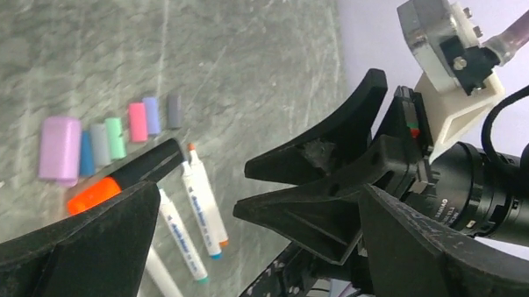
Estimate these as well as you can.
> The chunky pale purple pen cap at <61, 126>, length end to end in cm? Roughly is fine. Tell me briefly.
About 4 centimetres, I think.
